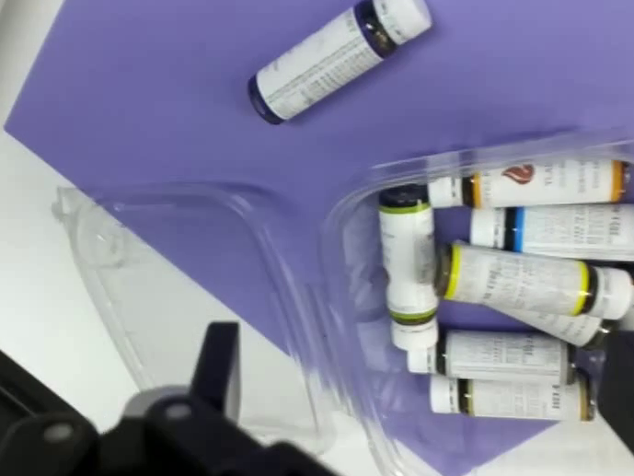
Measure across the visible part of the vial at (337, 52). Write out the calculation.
True span ≈ 2.3 cm
Opposite edges: (322, 28), (354, 78)
Span in the image = √((354 − 322)² + (78 − 28)²) = 59 px
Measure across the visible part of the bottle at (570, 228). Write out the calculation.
True span ≈ 2.2 cm
Opposite edges: (569, 258), (572, 204)
Span in the image = √((572 − 569)² + (258 − 204)²) = 54 px
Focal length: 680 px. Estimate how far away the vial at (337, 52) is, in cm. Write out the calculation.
Depth = focal length × true span ÷ span in the image = 680 × 2.3 ÷ 59 = 26.5 cm
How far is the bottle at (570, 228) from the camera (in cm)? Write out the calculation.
Depth = focal length × true span ÷ span in the image = 680 × 2.2 ÷ 54 = 27.7 cm
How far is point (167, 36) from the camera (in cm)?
30.9
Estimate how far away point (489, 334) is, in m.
0.333
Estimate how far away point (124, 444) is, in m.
0.114
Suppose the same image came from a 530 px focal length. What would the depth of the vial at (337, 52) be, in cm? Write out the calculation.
Depth = focal length × true span ÷ span in the image = 530 × 2.3 ÷ 59 = 20.7 cm
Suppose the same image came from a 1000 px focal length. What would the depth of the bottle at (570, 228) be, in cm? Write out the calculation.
Depth = focal length × true span ÷ span in the image = 1000 × 2.2 ÷ 54 = 40.7 cm
